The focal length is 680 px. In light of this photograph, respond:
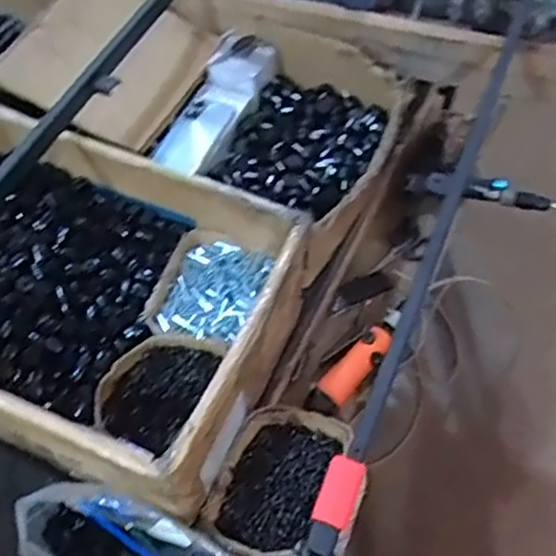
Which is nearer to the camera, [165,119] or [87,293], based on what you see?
[87,293]

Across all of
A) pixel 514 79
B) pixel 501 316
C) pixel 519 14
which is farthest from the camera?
pixel 501 316

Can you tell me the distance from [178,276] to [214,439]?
0.259 metres

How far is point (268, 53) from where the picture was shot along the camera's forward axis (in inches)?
41.65

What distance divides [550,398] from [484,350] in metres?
0.218

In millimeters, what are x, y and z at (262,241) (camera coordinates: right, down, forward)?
(-20, -47, 868)

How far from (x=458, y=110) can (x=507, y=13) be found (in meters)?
0.250

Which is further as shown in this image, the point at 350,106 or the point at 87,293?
the point at 350,106

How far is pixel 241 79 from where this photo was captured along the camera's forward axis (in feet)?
3.535

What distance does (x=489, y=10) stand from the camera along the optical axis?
41.70 inches

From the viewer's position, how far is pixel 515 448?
1.667 metres

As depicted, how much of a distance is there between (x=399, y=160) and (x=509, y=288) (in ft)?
2.598

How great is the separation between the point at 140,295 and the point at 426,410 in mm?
975

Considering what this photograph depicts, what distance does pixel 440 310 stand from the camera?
5.579ft

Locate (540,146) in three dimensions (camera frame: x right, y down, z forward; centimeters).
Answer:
(46.7, -23.4, 122.5)

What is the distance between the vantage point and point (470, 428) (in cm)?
166.0

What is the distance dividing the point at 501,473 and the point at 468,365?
0.886 ft

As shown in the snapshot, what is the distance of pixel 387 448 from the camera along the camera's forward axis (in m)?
1.602

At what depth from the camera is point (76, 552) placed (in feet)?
2.439

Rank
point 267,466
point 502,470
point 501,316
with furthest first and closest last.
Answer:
1. point 501,316
2. point 502,470
3. point 267,466

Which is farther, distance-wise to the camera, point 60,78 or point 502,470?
point 502,470

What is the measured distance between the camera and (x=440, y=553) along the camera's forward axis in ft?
5.168

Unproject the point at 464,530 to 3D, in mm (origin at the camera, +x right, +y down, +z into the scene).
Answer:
(446, 604, 1637)
